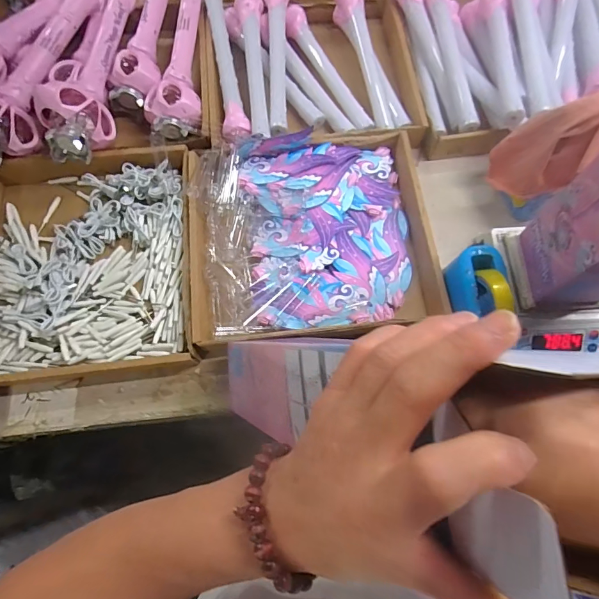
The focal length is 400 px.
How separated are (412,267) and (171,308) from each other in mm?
399

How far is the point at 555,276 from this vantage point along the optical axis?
51.0 centimetres

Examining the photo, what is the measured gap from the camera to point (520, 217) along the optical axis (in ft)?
2.195

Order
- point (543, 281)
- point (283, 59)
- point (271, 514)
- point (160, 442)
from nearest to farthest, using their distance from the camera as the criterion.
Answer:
point (271, 514) → point (543, 281) → point (283, 59) → point (160, 442)

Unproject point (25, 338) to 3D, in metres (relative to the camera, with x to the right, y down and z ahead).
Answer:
(-0.416, 0.059, 0.601)

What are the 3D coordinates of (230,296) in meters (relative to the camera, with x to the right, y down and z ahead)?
(-0.111, -0.005, 0.630)

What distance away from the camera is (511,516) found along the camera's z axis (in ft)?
0.463

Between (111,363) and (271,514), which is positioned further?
(111,363)

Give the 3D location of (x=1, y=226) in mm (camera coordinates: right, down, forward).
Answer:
(-508, -124, 675)

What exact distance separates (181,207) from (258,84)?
28.0cm

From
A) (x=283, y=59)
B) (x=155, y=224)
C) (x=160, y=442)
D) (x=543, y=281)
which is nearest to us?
(x=543, y=281)

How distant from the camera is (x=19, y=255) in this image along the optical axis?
2.131 ft

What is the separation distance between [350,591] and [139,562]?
14.3 centimetres

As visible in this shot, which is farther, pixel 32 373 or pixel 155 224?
pixel 155 224

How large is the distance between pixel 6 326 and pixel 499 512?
27.20 inches

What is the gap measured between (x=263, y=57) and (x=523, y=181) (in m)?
0.517

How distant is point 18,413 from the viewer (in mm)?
588

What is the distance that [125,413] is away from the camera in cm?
58.7

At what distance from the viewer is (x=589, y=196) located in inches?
17.50

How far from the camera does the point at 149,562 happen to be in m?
0.211

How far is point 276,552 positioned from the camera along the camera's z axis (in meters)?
0.191

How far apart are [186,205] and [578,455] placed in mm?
618
